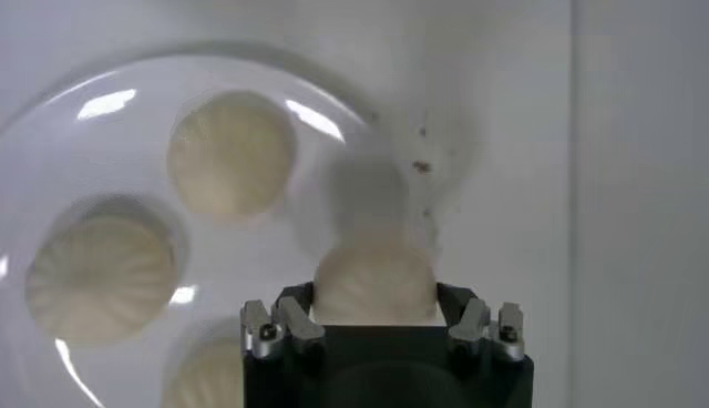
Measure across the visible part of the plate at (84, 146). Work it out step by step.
Actual span ≈ 21.8 cm
Opposite edges: (205, 55), (205, 338)
Apparent span = 338 - 55 = 283 px
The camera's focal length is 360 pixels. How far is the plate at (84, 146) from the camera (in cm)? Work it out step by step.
Depth = focal length · actual span / apparent span = 360 · 21.8 / 283 = 27.7 cm
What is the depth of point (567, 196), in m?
0.36
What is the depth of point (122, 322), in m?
0.27
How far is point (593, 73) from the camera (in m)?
0.32
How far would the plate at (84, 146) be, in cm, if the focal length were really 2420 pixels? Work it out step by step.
Depth = focal length · actual span / apparent span = 2420 · 21.8 / 283 = 186.4 cm
